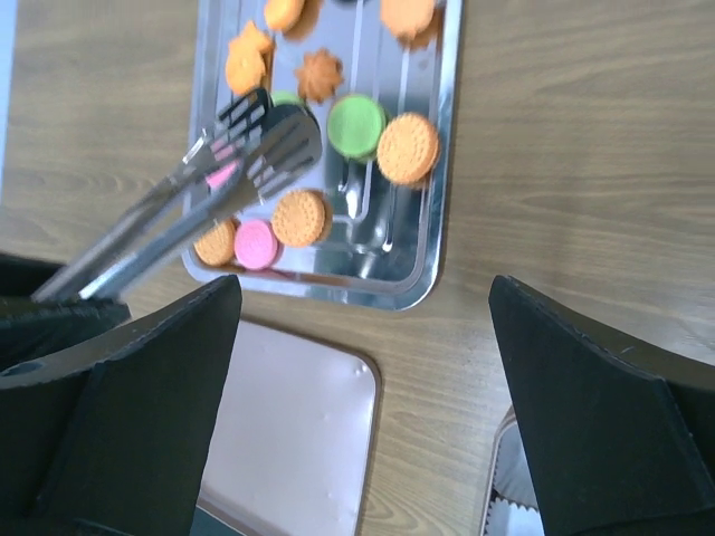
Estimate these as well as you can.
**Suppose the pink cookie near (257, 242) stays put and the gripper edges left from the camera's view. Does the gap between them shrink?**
yes

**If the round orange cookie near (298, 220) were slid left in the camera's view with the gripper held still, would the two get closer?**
no

